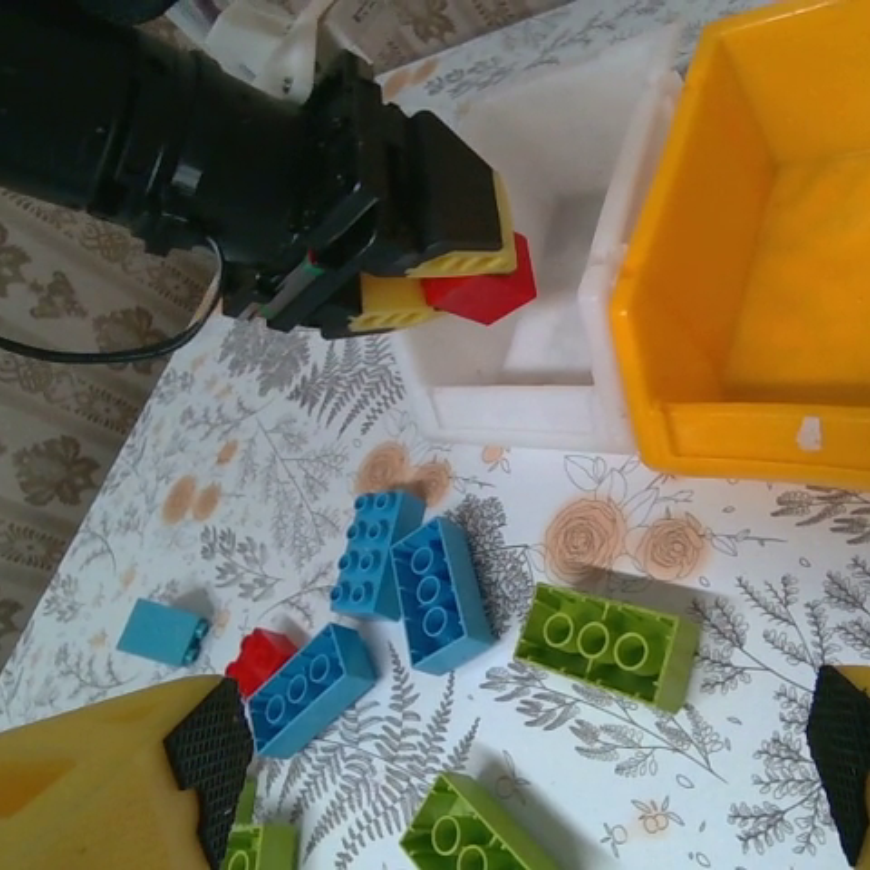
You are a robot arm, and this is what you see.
Query: Hey, quick one: is the white container at x=573, y=135 or the small blue brick at x=448, y=629 farther from the gripper's fingertips?
Result: the white container
Query: In terms of horizontal position, does the gripper sit left of the yellow container at x=814, y=298? True or false?
Result: true
Query: Relative to where the small blue brick at x=448, y=629 is in the frame, is the yellow container at x=814, y=298 up or down?
Result: up
